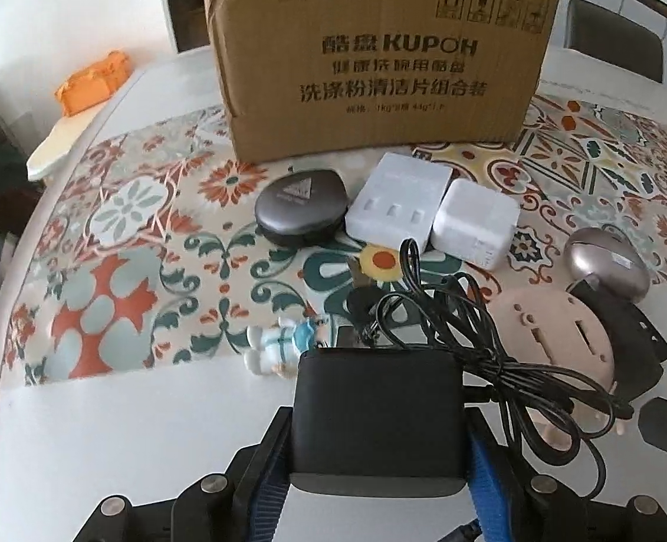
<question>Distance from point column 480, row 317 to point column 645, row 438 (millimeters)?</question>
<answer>87 mm or so.</answer>
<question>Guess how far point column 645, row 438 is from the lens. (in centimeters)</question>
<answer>It's 8.9 cm away.</answer>
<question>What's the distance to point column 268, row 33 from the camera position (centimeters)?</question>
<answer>Looks like 18.2 cm.</answer>
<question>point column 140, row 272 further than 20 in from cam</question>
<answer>No.</answer>
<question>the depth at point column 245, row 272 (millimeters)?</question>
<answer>About 206 mm.</answer>
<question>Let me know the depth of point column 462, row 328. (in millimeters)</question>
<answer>Point column 462, row 328 sits about 127 mm away.</answer>
